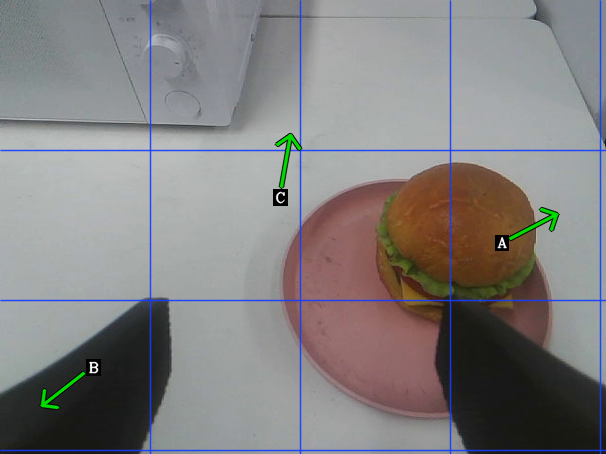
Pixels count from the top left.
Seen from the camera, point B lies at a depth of 7.1 cm.
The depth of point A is 45.5 cm.
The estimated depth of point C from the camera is 53.1 cm.
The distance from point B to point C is 47.4 cm.
